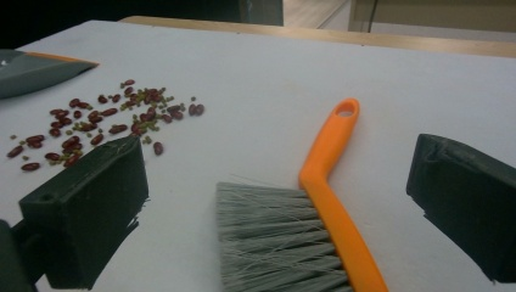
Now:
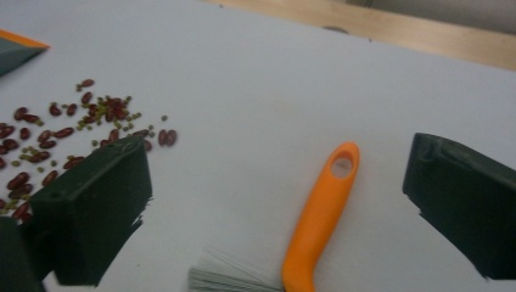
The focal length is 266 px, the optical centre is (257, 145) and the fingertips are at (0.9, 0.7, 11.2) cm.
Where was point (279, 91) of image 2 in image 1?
[288, 79]
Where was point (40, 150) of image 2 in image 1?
[89, 123]
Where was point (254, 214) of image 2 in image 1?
[272, 152]
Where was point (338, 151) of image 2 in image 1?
[342, 103]
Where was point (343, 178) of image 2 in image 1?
[348, 116]
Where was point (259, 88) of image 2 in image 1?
[272, 78]
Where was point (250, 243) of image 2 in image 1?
[269, 169]
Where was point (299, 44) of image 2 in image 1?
[304, 50]
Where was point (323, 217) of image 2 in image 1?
[332, 139]
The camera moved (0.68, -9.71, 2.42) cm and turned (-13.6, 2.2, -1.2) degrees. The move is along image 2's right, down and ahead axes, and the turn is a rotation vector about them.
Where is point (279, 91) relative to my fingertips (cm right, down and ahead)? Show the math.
In image 1: (288, 79)
Lens distortion: small
Corrected for the turn = (288, 79) rotated by (13.6, -2.2, 1.2) degrees = (282, 7)
Parallax in y = 7 - 91 = -84 px
Pixels from centre = 7 - 145 = -138 px
Depth = (focal length * move down - pixels from centre * move ahead) / parallax = (266 * (-9.71) - (-138) * 2.42) / (-84) = (-2582.86 - (-333.96)) / (-84) = -2248.9 / (-84) = 26.8 cm
Right of the camera = (x - centre x) * depth / focal length = (279 - 257) * 26.8 / 266 = 2.2 cm
Down from the camera = (y - centre y) * depth / focal length = (91 - 145) * 26.8 / 266 = -5.4 cm
Offset = (right, down, depth) - fingertips = (2.2, -5.4, 26.8) - (0.9, 0.7, 11.2) = (1.3, -6.1, 15.6) cm
Is that point where the fingertips would close? no
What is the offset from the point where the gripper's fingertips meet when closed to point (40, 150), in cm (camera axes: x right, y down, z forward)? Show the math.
In image 1: (89, 123)
Lens distortion: small
Corrected for the turn = (89, 123) rotated by (13.6, -2.2, 1.2) degrees = (66, 51)
Parallax in y = 51 - 150 = -99 px
Pixels from centre = 51 - 145 = -94 px
Depth = (focal length * move down - pixels from centre * move ahead) / parallax = (266 * (-9.71) - (-94) * 2.42) / (-99) = (-2582.86 - (-227.48)) / (-99) = -2355.38 / (-99) = 23.8 cm
Right of the camera ≈ -19.7 cm
Down from the camera ≈ 0.4 cm
Offset = (right, down, depth) - fingertips = (-19.7, 0.4, 23.8) - (0.9, 0.7, 11.2) = (-20.6, -0.3, 12.6) cm
Is that point where the fingertips would close? no
